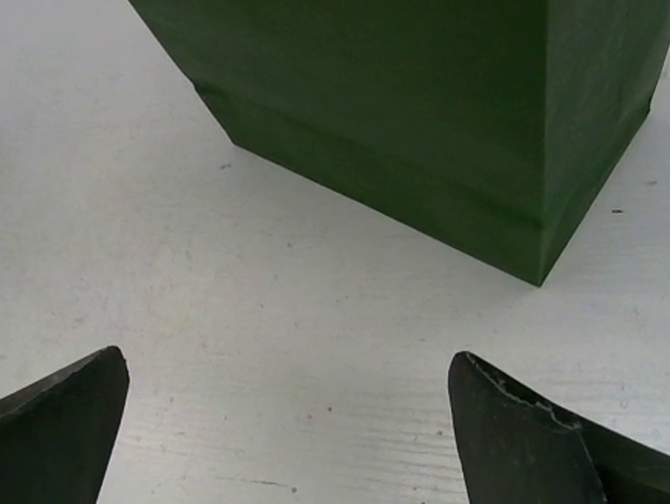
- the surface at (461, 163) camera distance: 9 in
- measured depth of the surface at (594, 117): 9 in
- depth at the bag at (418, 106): 9 in
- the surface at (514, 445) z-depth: 4 in
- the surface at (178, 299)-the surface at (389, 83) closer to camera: the surface at (389, 83)
